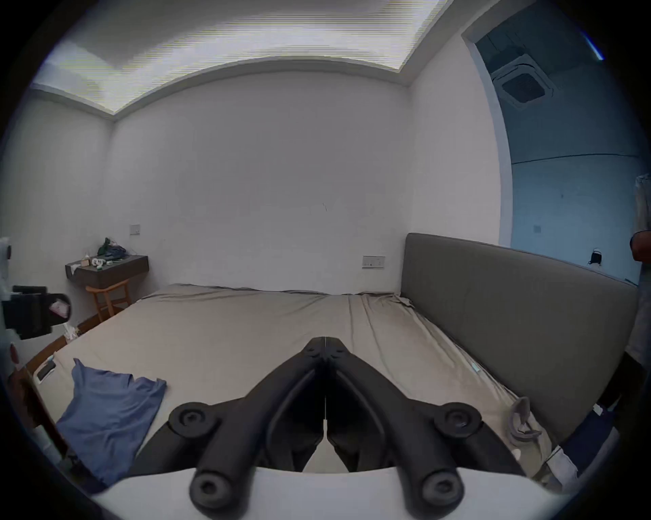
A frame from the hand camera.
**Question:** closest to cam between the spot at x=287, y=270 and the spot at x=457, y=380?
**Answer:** Of the spot at x=457, y=380 and the spot at x=287, y=270, the one nearer the lens is the spot at x=457, y=380.

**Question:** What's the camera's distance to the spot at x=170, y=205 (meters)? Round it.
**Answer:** Measured from the camera, the spot at x=170, y=205 is 1.2 metres away.

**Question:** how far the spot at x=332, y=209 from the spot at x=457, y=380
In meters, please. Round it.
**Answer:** distance from the spot at x=332, y=209 to the spot at x=457, y=380 is roughly 1.3 metres

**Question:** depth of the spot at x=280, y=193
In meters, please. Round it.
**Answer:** The z-distance from the camera to the spot at x=280, y=193 is 1.3 metres.

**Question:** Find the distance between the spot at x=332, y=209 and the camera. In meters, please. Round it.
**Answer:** Measured from the camera, the spot at x=332, y=209 is 1.4 metres away.

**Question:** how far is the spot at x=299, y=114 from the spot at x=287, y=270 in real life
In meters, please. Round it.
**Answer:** The estimated distance from the spot at x=299, y=114 to the spot at x=287, y=270 is 1.2 metres.

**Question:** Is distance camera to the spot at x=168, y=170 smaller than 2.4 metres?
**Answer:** Yep.

